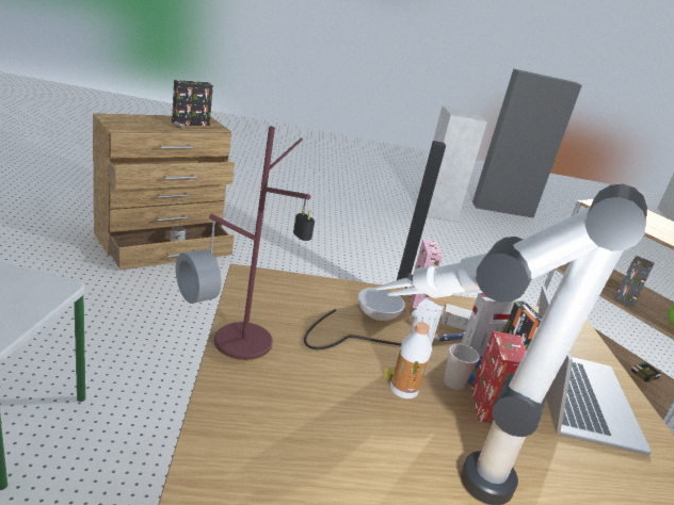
1. How far away does the spot at (501,394) sit from the point where this was shot?
approx. 93.2 cm
2. How far away does the cup at (458,368) sit from the point where this was shot?
approx. 124.0 cm
3. How far away does the bottle at (412,362) sit from the point where this was shot?
approx. 117.6 cm
